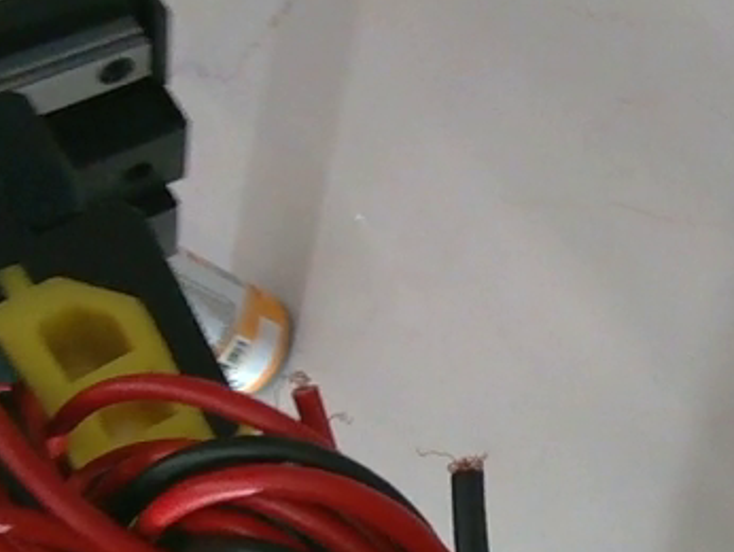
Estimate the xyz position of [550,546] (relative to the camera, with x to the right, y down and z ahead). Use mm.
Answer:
(64, 95, 281)

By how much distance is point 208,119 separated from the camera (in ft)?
1.652

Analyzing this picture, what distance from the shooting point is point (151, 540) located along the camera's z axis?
0.094m

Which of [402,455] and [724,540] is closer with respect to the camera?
[724,540]

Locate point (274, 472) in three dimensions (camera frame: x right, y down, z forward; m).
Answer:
(-0.010, 0.021, 0.088)

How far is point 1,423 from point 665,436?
0.227 metres

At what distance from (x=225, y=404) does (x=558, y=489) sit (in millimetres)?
208

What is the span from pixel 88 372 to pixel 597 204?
24.1cm

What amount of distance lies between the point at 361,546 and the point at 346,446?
0.882ft

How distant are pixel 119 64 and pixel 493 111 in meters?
0.251

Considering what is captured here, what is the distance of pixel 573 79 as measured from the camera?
0.354 meters

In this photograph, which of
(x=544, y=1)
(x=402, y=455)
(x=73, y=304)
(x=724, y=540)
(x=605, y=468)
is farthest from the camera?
(x=544, y=1)

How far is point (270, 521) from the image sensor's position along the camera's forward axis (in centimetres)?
8.9

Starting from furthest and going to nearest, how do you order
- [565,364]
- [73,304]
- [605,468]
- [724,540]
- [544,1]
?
1. [544,1]
2. [565,364]
3. [605,468]
4. [724,540]
5. [73,304]

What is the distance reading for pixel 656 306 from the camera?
0.292 metres

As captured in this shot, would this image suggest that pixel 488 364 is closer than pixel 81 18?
No

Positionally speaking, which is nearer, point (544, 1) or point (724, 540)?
point (724, 540)

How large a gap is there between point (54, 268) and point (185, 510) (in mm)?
46

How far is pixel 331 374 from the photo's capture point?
37.1 cm

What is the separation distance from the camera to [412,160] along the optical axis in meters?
0.392

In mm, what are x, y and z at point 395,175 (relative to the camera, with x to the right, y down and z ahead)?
(14, -46, 394)

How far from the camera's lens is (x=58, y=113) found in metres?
0.154

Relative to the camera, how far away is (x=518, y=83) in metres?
0.371
